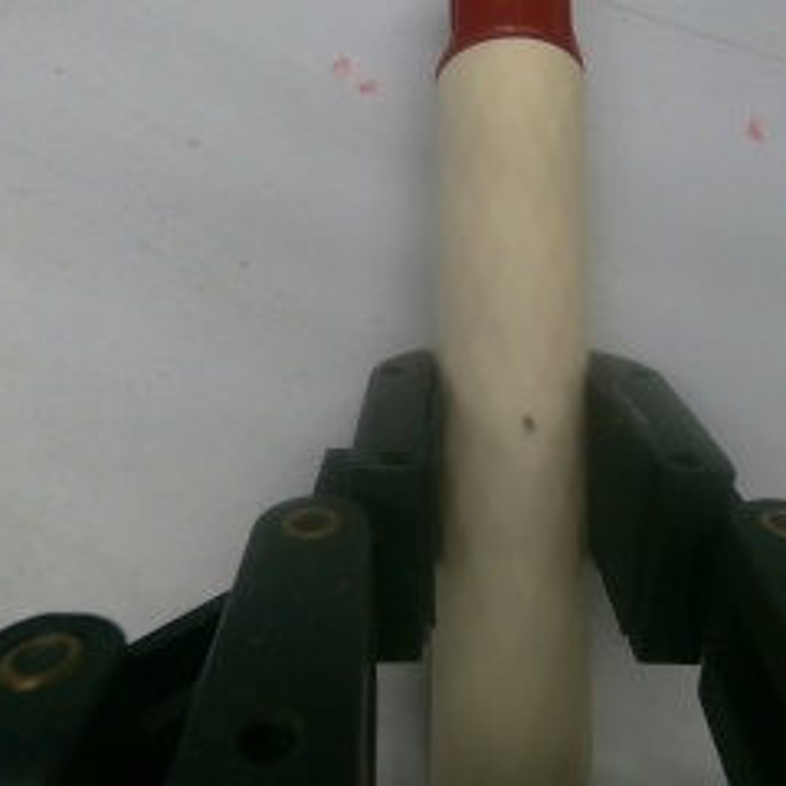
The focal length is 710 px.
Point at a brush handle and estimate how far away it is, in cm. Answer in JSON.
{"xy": [509, 247], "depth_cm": 8.9}
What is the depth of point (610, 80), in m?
0.131
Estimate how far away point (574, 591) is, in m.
0.084
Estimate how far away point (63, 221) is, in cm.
11.8
